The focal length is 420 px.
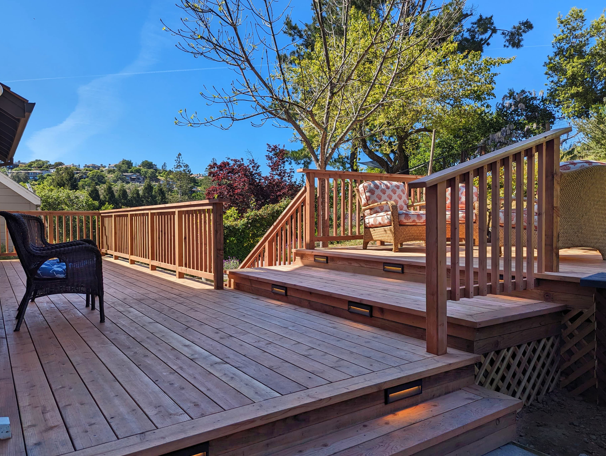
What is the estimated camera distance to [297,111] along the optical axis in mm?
8618

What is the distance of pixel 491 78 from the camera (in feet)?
49.4

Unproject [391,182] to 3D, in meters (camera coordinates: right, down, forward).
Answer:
(1.23, -0.64, 5.75)

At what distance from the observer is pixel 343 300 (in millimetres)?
3220

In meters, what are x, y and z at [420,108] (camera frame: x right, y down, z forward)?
(3.47, -3.54, 12.31)

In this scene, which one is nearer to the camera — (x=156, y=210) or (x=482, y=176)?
(x=482, y=176)

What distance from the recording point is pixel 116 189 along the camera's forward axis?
33.6 metres

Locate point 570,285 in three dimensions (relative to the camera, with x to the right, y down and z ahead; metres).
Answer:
(1.77, 0.38, 2.76)

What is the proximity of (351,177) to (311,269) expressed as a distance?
144 cm

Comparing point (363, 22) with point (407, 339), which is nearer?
point (407, 339)

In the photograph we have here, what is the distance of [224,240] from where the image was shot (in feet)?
36.8

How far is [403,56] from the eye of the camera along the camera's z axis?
9.91 m

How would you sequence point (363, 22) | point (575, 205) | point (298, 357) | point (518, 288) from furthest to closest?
point (363, 22)
point (575, 205)
point (518, 288)
point (298, 357)

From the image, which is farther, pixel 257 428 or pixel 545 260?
pixel 545 260

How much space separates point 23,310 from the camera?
2920mm

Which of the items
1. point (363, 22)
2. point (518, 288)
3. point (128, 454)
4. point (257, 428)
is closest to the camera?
point (128, 454)

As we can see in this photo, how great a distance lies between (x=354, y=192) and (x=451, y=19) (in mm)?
3788

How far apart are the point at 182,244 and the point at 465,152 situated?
7.79m

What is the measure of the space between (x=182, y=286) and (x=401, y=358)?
3212 mm

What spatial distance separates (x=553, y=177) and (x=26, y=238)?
369 centimetres

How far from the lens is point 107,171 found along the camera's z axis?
38792mm

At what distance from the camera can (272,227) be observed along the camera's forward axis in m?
5.89

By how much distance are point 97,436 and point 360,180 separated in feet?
15.8
